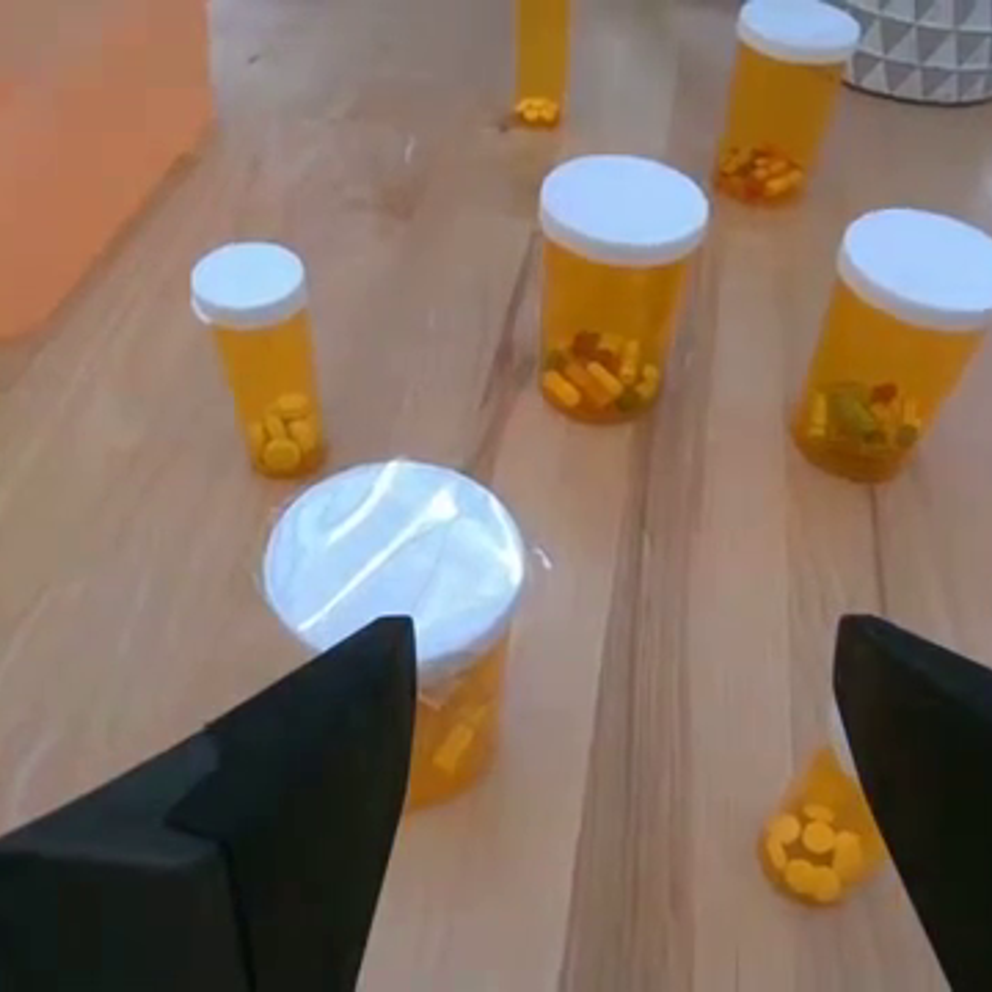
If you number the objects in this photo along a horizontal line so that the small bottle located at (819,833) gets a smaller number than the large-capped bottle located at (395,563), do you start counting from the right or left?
Right
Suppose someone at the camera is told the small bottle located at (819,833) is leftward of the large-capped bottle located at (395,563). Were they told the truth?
No
